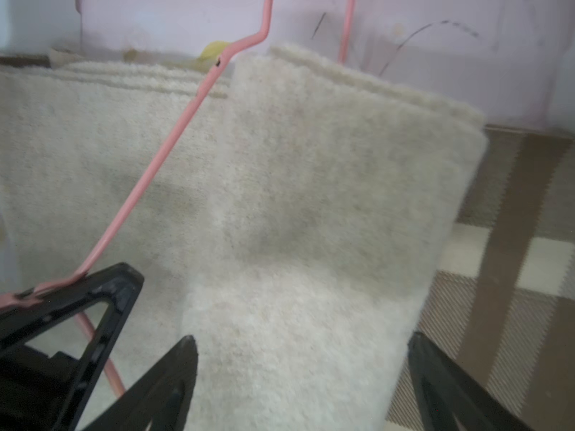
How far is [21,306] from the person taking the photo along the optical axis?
112mm

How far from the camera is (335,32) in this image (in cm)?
15.5

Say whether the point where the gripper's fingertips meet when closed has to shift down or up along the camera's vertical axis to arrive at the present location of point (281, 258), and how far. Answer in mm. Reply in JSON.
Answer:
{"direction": "up", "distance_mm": 25}

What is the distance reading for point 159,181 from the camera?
0.579 feet

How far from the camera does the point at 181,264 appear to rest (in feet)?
0.596

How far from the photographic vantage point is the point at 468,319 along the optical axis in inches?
6.07

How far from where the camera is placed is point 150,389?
7.1 centimetres

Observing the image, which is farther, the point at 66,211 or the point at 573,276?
the point at 66,211

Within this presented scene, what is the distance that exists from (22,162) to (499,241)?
0.334 m

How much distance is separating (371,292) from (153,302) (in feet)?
0.536

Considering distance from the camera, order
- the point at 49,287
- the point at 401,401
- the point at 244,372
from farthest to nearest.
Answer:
1. the point at 401,401
2. the point at 244,372
3. the point at 49,287

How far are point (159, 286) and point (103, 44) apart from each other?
18.3 centimetres

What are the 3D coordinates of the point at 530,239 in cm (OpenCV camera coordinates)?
(14.6, 1.3, 13.7)

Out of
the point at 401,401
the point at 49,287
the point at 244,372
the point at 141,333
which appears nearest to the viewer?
the point at 49,287

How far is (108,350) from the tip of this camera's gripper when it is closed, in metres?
0.100

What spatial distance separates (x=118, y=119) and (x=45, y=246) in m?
0.118

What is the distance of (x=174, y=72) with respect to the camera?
6.32 inches

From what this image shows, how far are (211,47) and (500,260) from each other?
0.237 meters

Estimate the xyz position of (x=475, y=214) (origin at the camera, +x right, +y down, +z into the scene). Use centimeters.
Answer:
(11.7, -0.1, 14.5)

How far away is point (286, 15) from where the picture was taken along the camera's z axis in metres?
0.161

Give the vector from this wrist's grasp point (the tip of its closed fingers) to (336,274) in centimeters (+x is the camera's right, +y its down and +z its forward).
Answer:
(2.3, -1.8, 4.4)

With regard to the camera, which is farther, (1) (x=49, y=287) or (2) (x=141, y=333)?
(2) (x=141, y=333)

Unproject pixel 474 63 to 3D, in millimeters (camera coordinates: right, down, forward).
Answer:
(113, -86, 139)

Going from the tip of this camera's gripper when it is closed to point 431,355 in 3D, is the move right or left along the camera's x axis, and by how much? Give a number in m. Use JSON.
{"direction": "right", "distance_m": 0.043}

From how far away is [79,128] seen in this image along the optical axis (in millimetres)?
184

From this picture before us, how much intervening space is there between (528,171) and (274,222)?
15.1 cm
